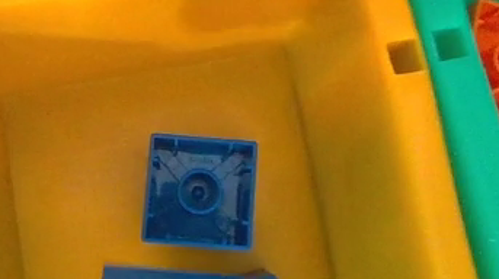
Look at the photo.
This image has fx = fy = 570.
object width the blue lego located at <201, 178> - 3.1 centimetres
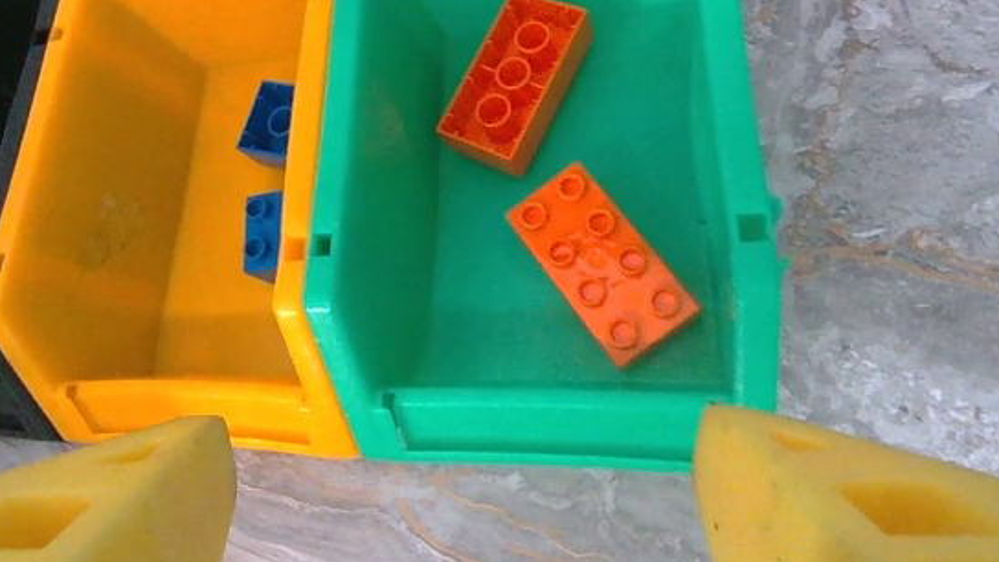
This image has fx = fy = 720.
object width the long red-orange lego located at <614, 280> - 3.1 centimetres
